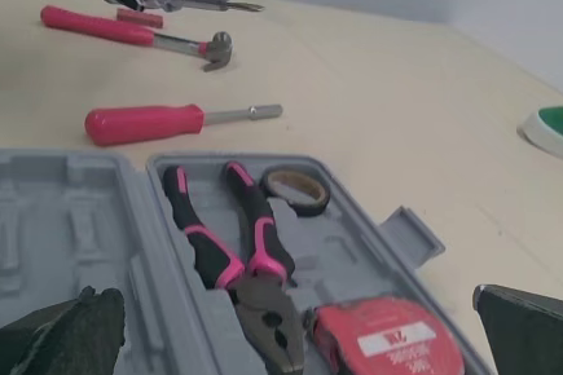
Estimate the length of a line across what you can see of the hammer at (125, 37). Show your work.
Physical size ≈ 17.6 cm
Opposite edges: (44, 25), (230, 54)
Size in pixels = sqrt((230 - 44)^2 + (54 - 25)^2) = 188 px
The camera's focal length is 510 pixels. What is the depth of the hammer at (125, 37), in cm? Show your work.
Distance from the camera = focal length * physical size / size in pixels = 510 * 17.6 / 188 = 47.7 cm
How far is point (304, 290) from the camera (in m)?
0.246
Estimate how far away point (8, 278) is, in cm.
21.2
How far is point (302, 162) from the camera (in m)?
0.337
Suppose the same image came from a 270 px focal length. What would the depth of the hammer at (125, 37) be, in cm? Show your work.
Distance from the camera = focal length * physical size / size in pixels = 270 * 17.6 / 188 = 25.3 cm
